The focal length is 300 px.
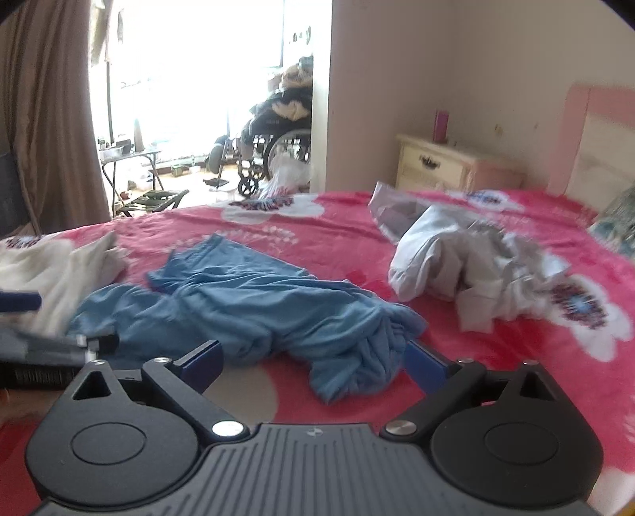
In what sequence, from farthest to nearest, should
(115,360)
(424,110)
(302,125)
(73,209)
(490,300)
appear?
(302,125)
(424,110)
(73,209)
(490,300)
(115,360)

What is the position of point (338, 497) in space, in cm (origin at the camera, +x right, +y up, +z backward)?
(0.4, -3.7, -3.9)

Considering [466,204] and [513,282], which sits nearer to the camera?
[513,282]

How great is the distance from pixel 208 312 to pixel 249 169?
185.6 centimetres

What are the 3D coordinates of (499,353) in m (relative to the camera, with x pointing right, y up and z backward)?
(0.195, -0.085, -0.269)

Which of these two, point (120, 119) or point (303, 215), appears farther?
point (120, 119)

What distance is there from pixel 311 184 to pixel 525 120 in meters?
1.238

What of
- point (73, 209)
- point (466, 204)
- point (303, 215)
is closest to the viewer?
point (303, 215)

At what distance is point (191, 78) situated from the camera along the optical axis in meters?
2.208

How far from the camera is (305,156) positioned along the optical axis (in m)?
1.725

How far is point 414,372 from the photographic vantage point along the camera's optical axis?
0.122 metres

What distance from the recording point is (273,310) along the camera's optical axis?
0.250 meters

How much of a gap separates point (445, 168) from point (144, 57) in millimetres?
2822

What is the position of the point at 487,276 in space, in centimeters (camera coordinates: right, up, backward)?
(20.3, -0.2, -31.5)

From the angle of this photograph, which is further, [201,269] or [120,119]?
[120,119]

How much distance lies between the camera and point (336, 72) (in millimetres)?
1213

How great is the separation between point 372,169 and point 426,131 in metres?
0.388

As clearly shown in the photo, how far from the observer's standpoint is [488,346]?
0.916 ft

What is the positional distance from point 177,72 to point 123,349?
2987 mm

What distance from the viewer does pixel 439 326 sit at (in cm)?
30.8

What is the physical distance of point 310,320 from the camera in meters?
0.246

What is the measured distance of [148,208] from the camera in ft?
4.004

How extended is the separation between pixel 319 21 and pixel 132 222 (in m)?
1.471
